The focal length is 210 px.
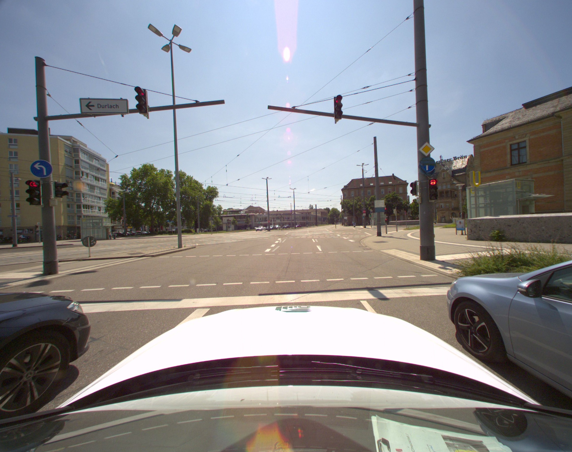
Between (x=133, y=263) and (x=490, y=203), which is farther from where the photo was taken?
(x=490, y=203)

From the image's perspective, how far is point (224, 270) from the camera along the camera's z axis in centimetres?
740

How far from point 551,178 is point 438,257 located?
24466mm

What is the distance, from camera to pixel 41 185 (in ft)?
153

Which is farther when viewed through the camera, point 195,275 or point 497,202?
point 497,202

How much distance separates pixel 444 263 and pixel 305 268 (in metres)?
4.92

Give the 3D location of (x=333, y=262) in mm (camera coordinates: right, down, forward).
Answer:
(1780, 1501, 8642)

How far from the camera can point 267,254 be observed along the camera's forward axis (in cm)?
1156

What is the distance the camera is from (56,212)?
155 feet

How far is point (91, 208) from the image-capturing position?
184 ft

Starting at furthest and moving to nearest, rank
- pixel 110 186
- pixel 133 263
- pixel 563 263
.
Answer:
pixel 110 186, pixel 133 263, pixel 563 263

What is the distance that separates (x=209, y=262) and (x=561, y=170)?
107 feet

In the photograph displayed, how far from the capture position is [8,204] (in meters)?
45.0

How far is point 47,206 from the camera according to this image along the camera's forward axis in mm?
46729

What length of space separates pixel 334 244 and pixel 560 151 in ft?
81.7

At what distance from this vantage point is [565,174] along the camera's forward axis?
20.1 meters

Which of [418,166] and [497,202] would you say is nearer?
[418,166]

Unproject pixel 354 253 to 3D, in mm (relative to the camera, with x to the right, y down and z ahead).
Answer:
(3416, 1475, 11325)

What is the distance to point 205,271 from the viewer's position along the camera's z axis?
292 inches

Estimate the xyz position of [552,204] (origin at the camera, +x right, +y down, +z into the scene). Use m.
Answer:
(26.23, -2.04, 21.43)

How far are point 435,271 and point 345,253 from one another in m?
4.86

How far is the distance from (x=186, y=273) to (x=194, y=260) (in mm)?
2881

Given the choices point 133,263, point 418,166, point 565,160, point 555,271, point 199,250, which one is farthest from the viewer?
point 565,160
